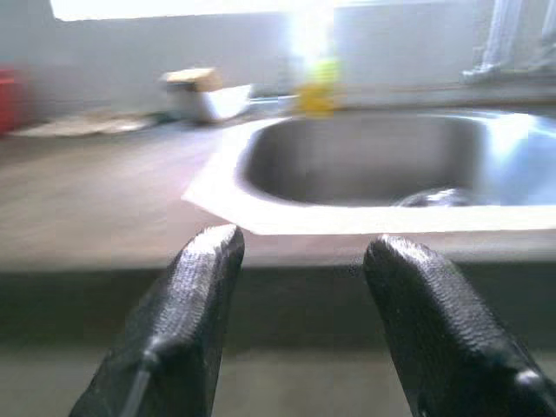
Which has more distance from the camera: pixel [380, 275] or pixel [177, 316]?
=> pixel [380, 275]
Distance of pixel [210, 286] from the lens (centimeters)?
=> 7 cm
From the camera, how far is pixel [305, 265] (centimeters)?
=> 20 cm
